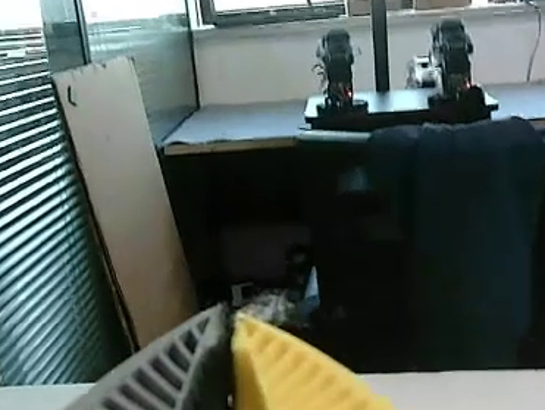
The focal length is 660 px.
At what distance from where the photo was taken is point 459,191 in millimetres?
728

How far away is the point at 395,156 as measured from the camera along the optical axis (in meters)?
0.768

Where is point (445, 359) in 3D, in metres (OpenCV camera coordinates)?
(0.216, 0.192, 0.832)

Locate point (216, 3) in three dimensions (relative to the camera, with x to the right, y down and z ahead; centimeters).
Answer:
(-20.4, -73.4, 239.9)

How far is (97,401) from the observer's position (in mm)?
98

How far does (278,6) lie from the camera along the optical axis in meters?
2.384

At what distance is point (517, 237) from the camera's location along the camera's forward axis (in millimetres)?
737

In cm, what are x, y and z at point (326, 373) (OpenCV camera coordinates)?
(0.8, 2.6, 10.3)

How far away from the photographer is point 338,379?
0.334 ft

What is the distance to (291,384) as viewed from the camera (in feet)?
0.338

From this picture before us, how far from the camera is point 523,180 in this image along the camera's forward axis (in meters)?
0.728

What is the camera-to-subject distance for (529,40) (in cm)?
215.0
